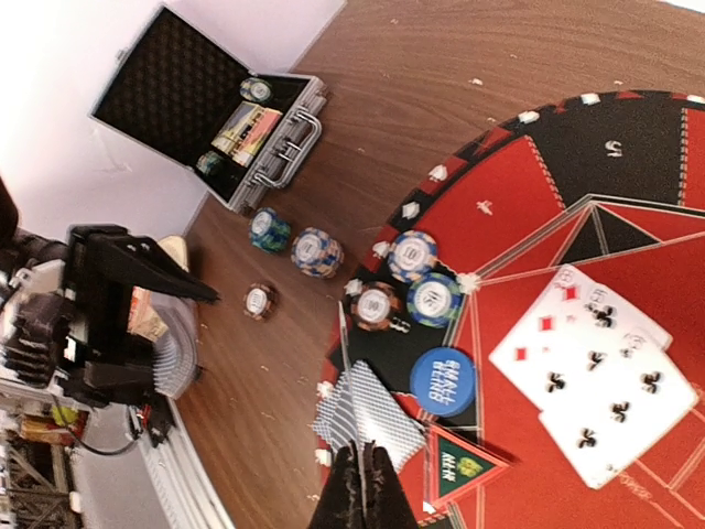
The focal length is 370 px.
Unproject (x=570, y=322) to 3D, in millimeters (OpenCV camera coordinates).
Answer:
(137, 39, 213)

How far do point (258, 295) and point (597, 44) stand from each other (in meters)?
0.428

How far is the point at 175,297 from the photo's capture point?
0.208 m

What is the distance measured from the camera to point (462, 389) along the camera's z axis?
0.240 metres

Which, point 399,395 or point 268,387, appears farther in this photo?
point 268,387

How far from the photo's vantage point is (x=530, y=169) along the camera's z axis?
0.870 feet

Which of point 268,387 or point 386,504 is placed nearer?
point 386,504

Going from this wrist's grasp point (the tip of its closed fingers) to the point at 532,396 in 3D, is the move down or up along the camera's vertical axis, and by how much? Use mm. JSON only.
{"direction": "down", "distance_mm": 32}

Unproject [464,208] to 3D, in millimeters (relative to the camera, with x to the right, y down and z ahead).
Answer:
(85, -42, 290)

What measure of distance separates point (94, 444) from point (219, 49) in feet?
2.700

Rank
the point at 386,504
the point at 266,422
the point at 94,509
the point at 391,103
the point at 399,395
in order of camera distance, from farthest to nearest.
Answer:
1. the point at 94,509
2. the point at 391,103
3. the point at 266,422
4. the point at 399,395
5. the point at 386,504

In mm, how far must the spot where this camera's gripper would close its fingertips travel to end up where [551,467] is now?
171

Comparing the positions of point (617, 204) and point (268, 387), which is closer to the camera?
point (617, 204)

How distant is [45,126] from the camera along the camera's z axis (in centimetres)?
40.4

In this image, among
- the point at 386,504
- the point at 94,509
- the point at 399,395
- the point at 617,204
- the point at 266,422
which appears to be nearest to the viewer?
the point at 386,504

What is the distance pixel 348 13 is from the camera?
1.729 feet

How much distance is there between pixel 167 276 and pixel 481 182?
242 millimetres

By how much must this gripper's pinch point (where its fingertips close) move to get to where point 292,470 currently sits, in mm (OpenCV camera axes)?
(-62, 137, 212)

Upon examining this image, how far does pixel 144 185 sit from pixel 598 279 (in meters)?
0.648

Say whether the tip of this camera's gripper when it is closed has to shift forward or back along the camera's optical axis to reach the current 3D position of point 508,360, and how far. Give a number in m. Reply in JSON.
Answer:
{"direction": "forward", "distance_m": 0.139}

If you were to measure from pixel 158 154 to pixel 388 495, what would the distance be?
0.643 meters

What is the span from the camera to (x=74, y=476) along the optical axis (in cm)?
65.1

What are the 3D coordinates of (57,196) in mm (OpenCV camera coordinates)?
(-488, -105, 467)

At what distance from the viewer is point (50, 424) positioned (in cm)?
64.8

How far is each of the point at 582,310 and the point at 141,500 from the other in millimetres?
635

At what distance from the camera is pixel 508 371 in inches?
8.98

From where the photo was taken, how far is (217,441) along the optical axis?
375 mm
